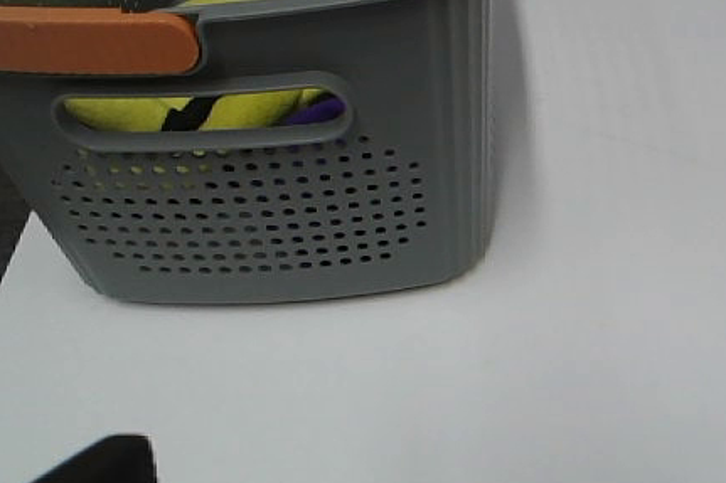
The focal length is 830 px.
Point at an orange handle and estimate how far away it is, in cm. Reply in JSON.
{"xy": [61, 41], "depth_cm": 27.8}
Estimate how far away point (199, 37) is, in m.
0.282
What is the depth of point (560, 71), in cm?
52.1
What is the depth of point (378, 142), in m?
0.331
